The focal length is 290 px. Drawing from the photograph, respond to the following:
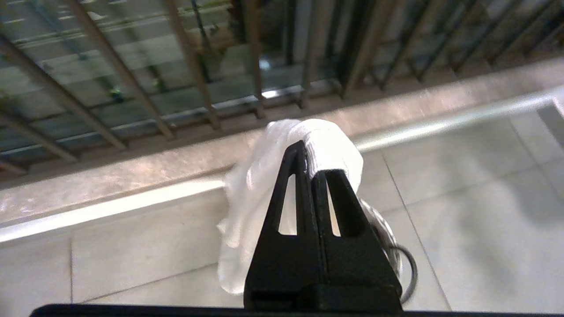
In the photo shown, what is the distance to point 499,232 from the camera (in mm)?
1019

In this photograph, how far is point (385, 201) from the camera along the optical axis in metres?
1.026

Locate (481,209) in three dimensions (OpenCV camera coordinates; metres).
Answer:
(0.729, 0.174, 1.038)

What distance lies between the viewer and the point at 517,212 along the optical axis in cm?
104.2

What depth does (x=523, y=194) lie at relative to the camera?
106.2cm

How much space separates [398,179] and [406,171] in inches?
1.70

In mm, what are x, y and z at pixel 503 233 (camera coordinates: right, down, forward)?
(796, 255, 1018)

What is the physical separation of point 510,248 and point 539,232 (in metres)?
0.136

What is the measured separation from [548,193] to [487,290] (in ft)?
1.484

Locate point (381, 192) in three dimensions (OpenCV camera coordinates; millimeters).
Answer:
(361, 110, 1032)

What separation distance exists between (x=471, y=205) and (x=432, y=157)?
0.712 ft

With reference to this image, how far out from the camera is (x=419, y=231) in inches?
39.50

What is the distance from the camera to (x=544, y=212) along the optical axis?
1047 millimetres

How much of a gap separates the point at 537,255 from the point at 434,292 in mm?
411

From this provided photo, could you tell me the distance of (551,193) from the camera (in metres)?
1.069

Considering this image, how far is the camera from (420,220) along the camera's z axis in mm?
1014

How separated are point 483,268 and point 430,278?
19.7 cm

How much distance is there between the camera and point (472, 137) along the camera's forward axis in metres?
1.111
